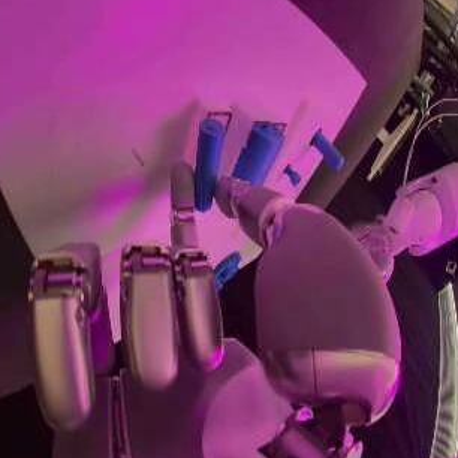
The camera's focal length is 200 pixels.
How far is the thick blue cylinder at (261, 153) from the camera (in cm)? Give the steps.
Real size ≈ 2.3 cm
Edges: (245, 146), (274, 159)
Size in the image = √((274 - 245)² + (159 - 146)²) = 32 px
Distance from the camera = focal length · real size / size in the image = 200 · 2.3 / 32 = 14.4 cm
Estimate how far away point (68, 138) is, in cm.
7.8
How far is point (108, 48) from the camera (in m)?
0.066
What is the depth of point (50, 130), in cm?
6.9
